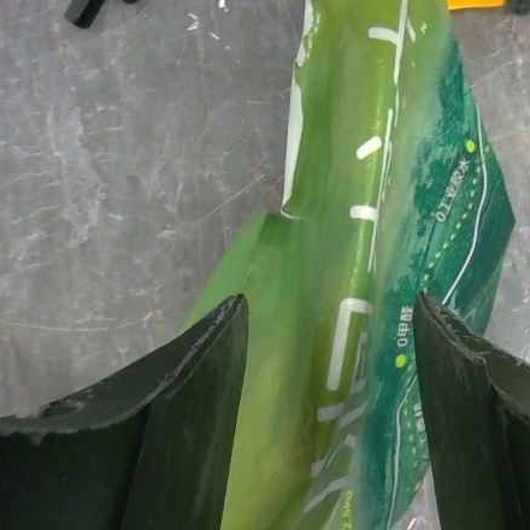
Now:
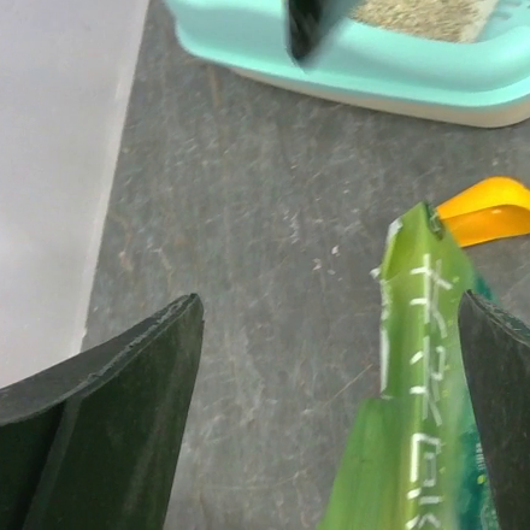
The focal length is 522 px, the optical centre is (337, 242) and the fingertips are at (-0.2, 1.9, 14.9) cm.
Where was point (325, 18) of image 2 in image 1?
out of view
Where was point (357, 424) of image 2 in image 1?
[237, 253]
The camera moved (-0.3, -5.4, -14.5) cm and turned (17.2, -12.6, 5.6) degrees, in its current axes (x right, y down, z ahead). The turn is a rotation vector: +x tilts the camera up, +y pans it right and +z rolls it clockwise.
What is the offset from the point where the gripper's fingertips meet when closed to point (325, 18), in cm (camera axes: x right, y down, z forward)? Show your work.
Match in image 1: out of view, so can't triangulate
Depth by eye ~ 13.0 cm
Right of the camera = (x - centre x) * depth / focal length = (325 - 337) * 13.0 / 522 = -0.3 cm
Down from the camera = (y - centre y) * depth / focal length = (18 - 242) * 13.0 / 522 = -5.6 cm
Offset = (right, down, depth) - fingertips = (-0.3, -5.6, 13.0) - (-0.2, 1.9, 14.9) = (-0.1, -7.5, -1.9) cm
Between the fingers? no
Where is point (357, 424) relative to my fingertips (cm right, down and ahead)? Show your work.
Match in image 1: (237, 253)
Lens distortion: small
Corrected for the turn = (237, 253) rotated by (-17.2, 12.6, -5.6) degrees = (361, 419)
Parallax in y = 419 - 424 = -5 px, too small to triangulate
Depth by eye ~ 33.4 cm
Right of the camera = (x - centre x) * depth / focal length = (357 - 337) * 33.4 / 522 = 1.3 cm
Down from the camera = (y - centre y) * depth / focal length = (424 - 242) * 33.4 / 522 = 11.6 cm
Offset = (right, down, depth) - fingertips = (1.3, 11.6, 33.4) - (-0.2, 1.9, 14.9) = (1.5, 9.7, 18.5) cm
Between the fingers? no
